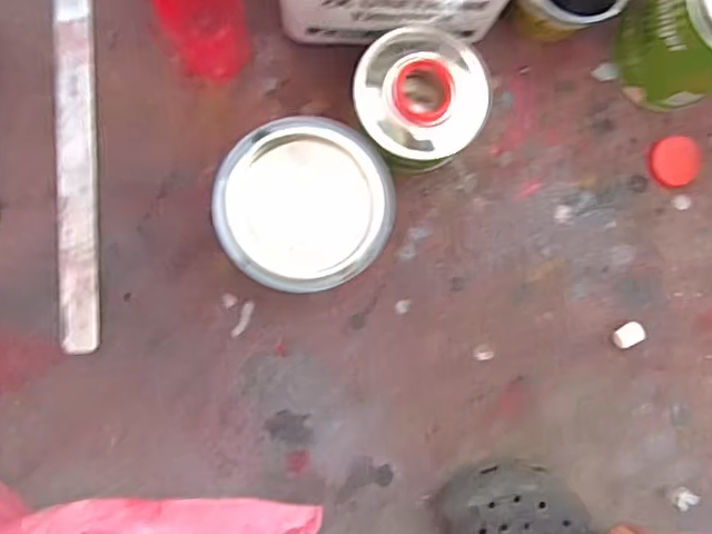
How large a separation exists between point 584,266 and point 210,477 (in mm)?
365

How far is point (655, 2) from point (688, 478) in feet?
1.350

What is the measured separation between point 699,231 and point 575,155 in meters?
0.138

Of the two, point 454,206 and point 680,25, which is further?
point 454,206

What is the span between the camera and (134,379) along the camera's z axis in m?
0.547

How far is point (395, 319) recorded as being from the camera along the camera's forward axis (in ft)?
1.812

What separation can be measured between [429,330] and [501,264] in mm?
85

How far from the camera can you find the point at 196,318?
21.70 inches

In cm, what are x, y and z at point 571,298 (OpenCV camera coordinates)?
(19.3, 2.8, 56.5)

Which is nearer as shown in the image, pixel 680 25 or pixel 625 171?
pixel 680 25

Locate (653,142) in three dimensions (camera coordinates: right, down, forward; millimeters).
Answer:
(267, -111, 562)

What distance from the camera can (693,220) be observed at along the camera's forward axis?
57.2 cm

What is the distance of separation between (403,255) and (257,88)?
0.592 ft

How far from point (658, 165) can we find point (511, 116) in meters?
0.141

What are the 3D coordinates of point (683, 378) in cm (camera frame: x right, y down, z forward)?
(30.1, 10.2, 56.8)

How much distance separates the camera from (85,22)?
0.543 m

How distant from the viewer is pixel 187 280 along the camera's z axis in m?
0.551

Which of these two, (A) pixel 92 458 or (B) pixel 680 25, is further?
(A) pixel 92 458

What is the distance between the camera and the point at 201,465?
1.801 ft

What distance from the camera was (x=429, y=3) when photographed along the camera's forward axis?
1.501 ft

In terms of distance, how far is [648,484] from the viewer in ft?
1.840
